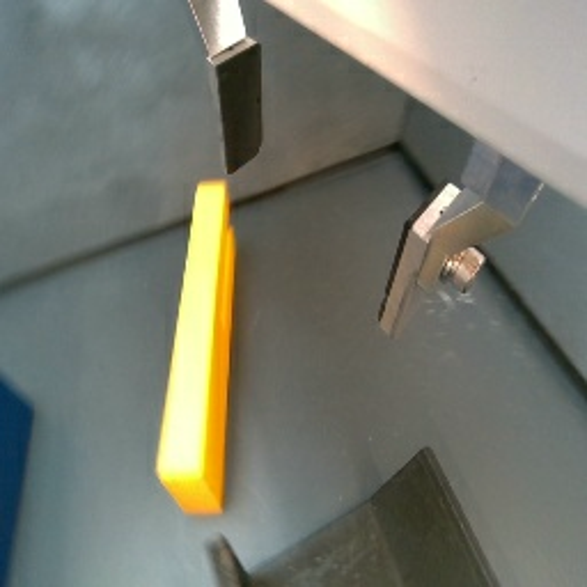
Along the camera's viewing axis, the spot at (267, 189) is 31.5 centimeters out.
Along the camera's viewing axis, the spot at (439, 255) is 10.1 centimeters out.
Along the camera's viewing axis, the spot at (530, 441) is 21.2 centimeters out.
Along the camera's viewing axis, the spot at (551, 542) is 18.8 centimeters out.
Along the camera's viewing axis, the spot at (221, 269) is 22.7 centimeters out.
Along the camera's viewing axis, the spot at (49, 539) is 19.5 centimeters out.
